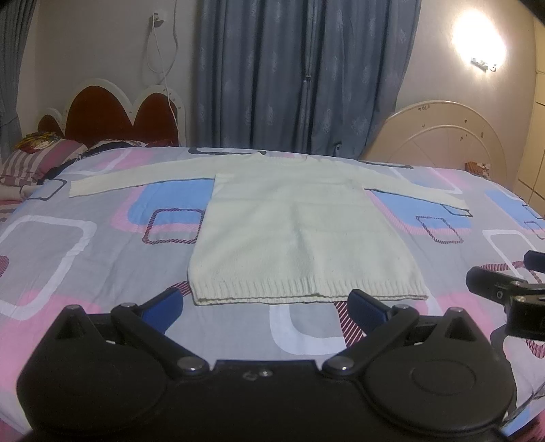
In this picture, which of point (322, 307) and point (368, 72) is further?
point (368, 72)

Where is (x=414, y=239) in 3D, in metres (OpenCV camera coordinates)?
(0.304, 0.015, 0.459)

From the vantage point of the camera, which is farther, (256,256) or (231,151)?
(231,151)

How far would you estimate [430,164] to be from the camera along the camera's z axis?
1663 mm

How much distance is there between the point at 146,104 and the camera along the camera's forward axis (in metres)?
1.40

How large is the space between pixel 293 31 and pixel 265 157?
1.12 meters

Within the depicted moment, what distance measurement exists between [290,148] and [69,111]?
5.623 ft

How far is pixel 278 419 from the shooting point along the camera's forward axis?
0.142ft

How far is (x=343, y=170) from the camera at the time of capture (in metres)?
0.71

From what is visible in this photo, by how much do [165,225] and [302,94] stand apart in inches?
53.55

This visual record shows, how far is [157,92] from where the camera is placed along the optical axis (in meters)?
1.38

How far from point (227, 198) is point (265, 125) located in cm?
115.8

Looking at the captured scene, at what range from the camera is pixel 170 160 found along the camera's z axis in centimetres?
68.4

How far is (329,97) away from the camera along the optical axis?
4.546 ft

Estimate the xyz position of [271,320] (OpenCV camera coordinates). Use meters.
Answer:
(0.006, 0.107, 0.296)

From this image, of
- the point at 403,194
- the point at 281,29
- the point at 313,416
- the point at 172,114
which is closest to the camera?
the point at 313,416

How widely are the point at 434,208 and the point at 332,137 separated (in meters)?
1.08

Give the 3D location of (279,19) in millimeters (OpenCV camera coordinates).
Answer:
(76, -1285, 1131)

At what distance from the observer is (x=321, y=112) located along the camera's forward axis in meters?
1.44

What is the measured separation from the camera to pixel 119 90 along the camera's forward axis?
133.4 cm

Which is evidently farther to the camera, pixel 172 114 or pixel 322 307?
pixel 172 114

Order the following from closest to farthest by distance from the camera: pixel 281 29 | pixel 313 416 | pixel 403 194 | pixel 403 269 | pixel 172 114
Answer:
pixel 313 416
pixel 403 269
pixel 403 194
pixel 281 29
pixel 172 114

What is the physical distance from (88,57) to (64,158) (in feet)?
2.72
